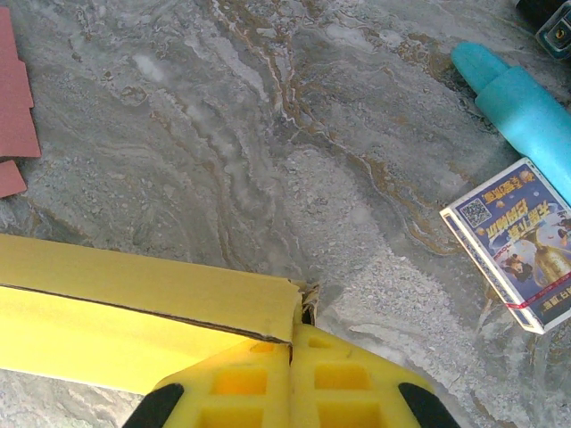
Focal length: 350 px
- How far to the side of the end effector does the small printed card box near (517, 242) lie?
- right: 5.4 inches
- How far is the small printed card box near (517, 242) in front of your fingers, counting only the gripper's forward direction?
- 4.3 inches
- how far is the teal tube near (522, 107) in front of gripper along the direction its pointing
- 5.8 inches
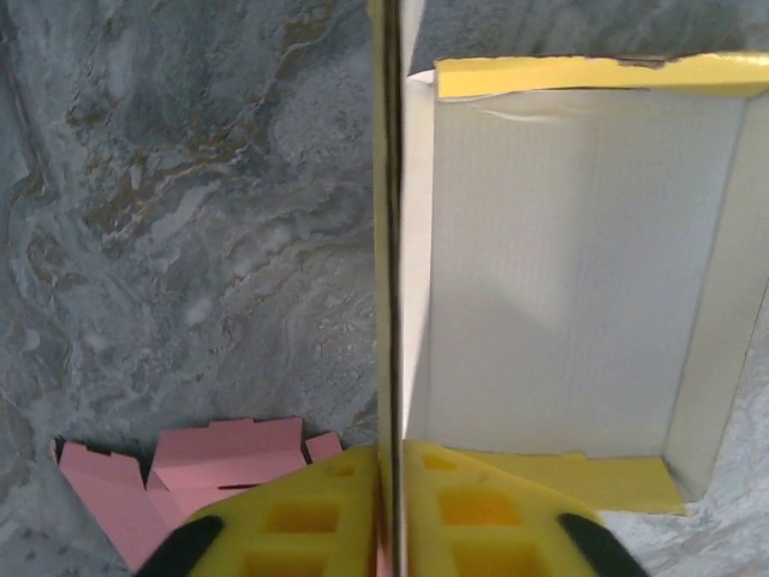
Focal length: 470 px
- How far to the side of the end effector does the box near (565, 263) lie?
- right: 3.6 inches
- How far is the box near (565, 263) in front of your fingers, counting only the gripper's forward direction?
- 6.0 inches
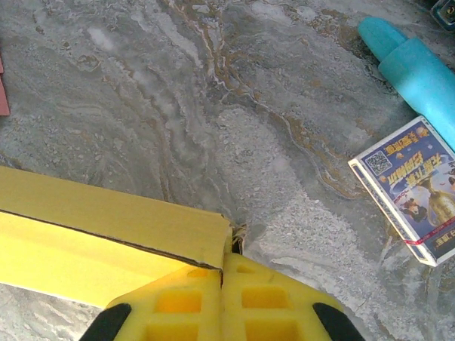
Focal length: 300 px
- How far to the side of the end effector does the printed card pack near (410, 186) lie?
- right: 5.3 inches
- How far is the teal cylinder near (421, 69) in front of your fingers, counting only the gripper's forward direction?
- 5.7 inches
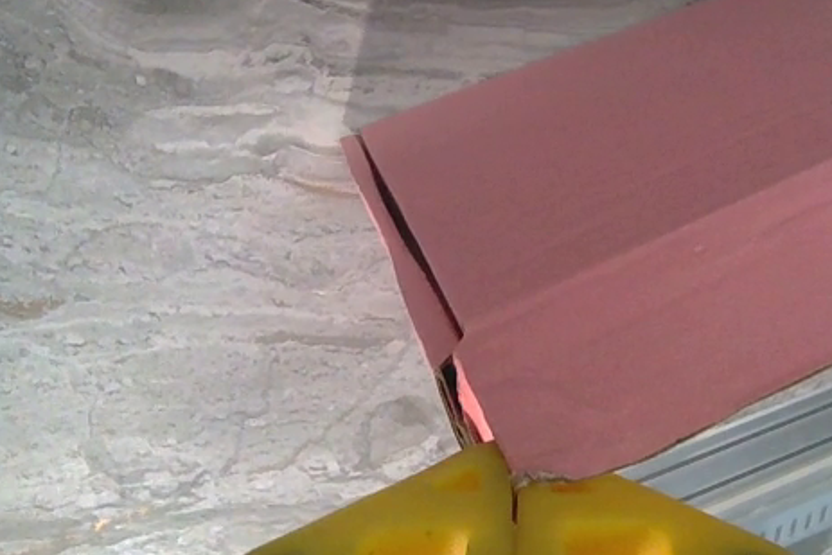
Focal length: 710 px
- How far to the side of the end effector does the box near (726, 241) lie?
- right: 1.4 inches
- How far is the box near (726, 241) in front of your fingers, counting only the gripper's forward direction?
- 1.3 inches
